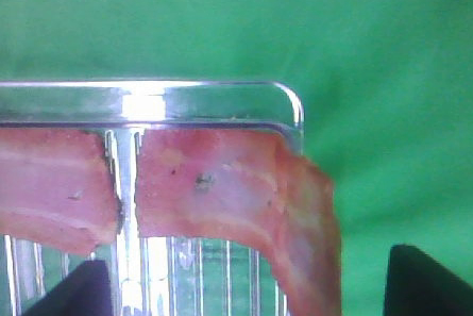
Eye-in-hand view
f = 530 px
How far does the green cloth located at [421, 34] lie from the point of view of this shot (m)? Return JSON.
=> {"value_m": 0.191}
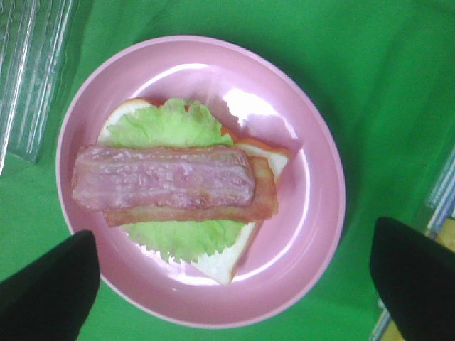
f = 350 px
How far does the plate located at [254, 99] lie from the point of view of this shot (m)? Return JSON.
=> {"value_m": 0.243}
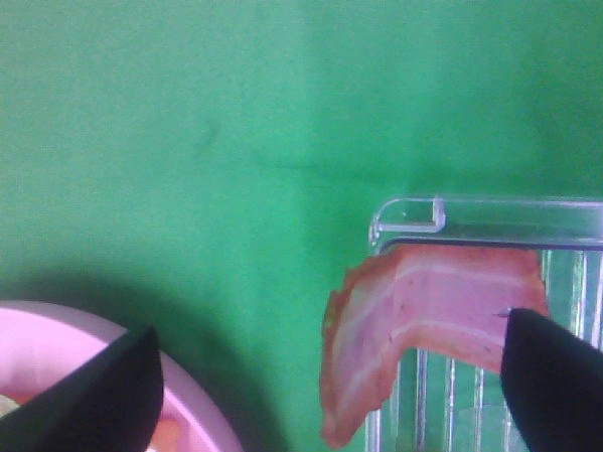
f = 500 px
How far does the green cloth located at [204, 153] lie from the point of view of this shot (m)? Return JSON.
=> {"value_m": 0.210}
